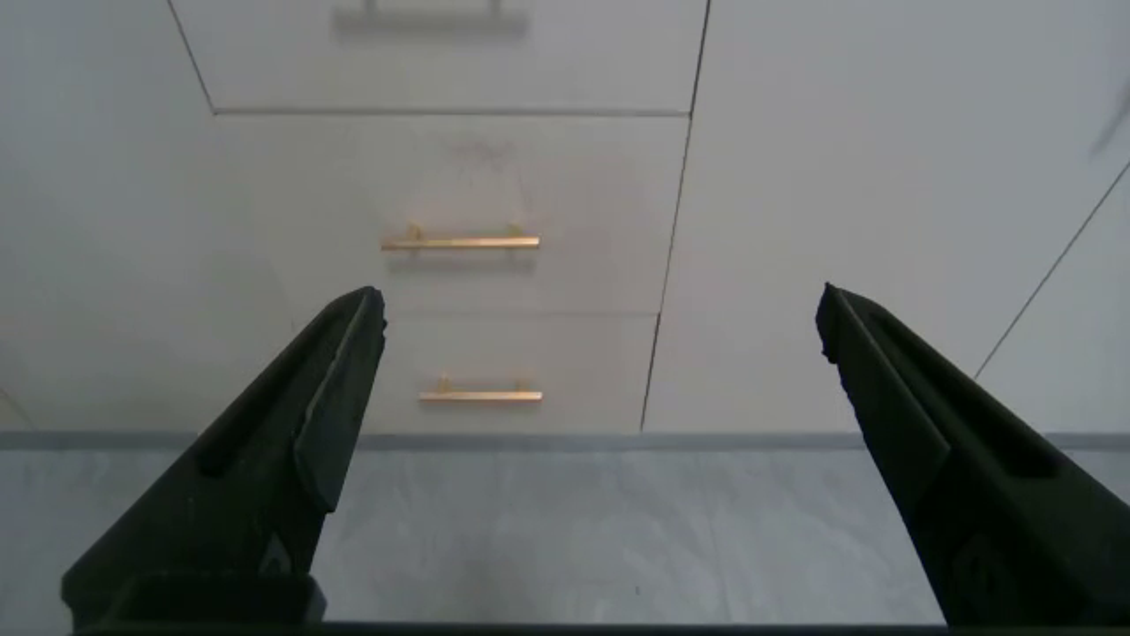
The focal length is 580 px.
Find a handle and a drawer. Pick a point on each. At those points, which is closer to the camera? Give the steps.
Handle: at (519, 241), depth ~ 52.9 cm
Drawer: at (461, 55), depth ~ 42.8 cm
Comparison: 42.8 < 52.9
Closer: drawer
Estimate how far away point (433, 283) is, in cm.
57.0
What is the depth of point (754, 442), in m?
0.821
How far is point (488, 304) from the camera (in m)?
0.590
